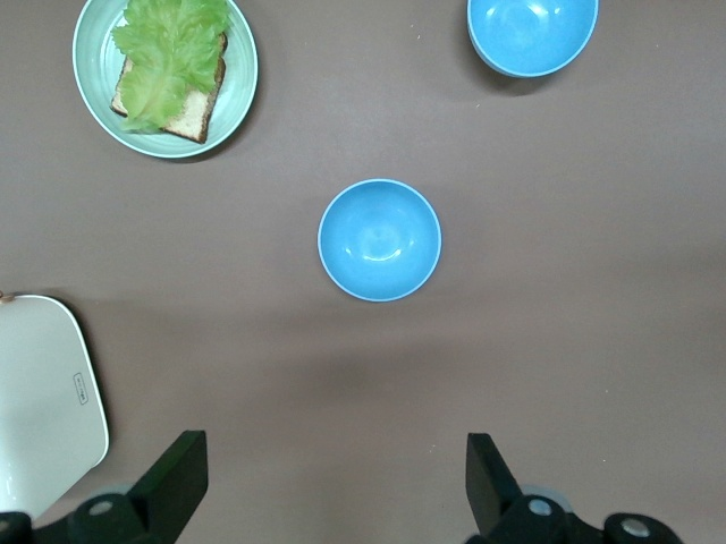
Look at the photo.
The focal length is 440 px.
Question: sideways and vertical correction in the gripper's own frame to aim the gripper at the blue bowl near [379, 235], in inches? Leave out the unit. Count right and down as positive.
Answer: [1.0, -3.1]

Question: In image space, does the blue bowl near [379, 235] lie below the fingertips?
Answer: No

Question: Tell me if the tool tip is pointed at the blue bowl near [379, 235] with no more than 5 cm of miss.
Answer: No

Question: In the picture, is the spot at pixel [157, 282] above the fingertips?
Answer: Yes

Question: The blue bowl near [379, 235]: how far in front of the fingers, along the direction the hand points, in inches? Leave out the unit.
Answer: 14.5

